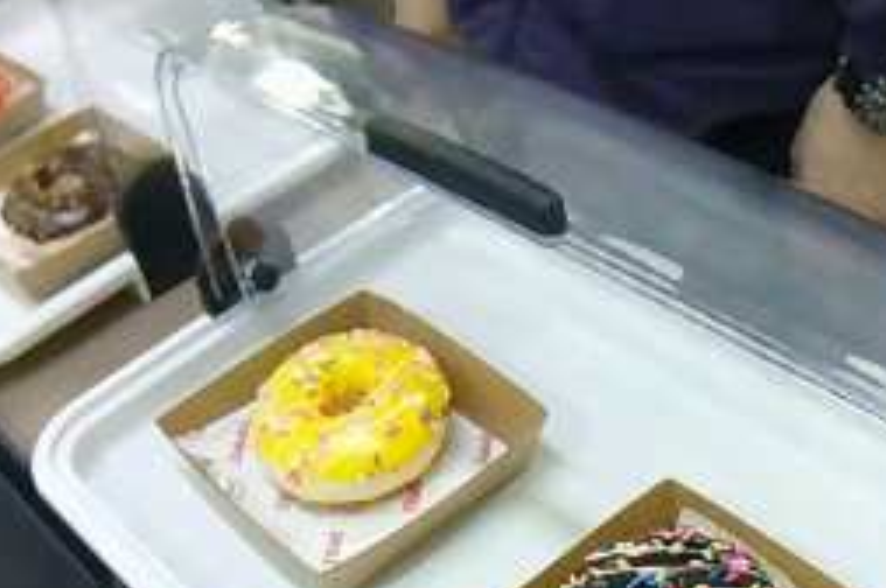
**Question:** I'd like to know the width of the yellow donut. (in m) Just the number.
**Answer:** 0.089

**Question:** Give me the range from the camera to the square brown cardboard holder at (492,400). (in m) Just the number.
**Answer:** 0.582

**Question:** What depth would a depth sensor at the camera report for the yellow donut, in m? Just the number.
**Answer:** 0.565

